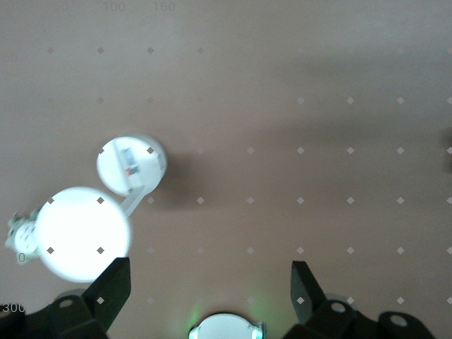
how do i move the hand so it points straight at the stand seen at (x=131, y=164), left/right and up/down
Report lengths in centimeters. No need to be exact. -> left by 17 centimeters / up by 5 centimeters
